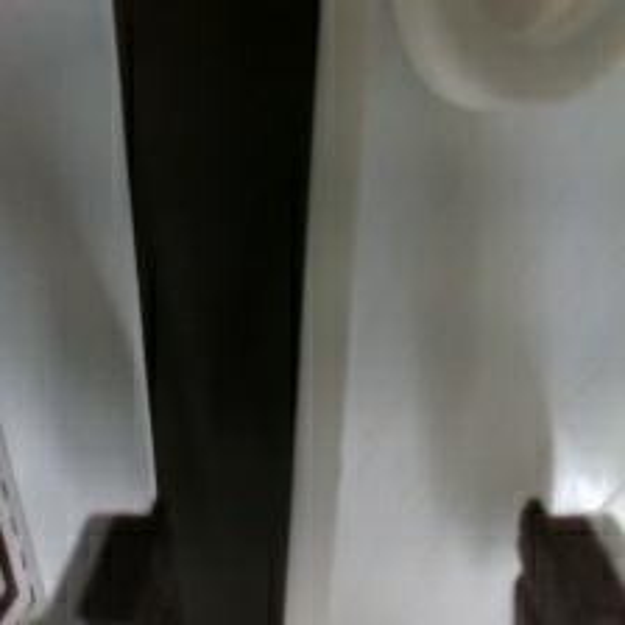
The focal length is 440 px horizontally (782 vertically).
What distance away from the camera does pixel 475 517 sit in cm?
10.1

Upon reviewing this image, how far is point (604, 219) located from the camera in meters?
0.091

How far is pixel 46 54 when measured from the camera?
8.8 centimetres

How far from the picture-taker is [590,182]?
9.0 cm

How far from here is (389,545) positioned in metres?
0.102

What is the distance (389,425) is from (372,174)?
0.032 m

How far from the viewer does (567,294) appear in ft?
0.307

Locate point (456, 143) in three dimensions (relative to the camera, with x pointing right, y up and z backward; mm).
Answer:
(28, 19, -90)

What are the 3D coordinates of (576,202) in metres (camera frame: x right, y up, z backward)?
(0.053, 0.012, -0.091)

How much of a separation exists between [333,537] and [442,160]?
0.173 ft

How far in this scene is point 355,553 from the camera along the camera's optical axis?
10.2cm

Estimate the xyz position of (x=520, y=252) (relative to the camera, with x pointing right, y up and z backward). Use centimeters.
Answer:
(4.3, 0.6, -9.3)

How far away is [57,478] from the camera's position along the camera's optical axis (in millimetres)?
101

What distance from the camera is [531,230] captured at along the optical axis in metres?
0.092

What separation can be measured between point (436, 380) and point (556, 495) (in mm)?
31

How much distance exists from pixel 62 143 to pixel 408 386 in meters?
0.078
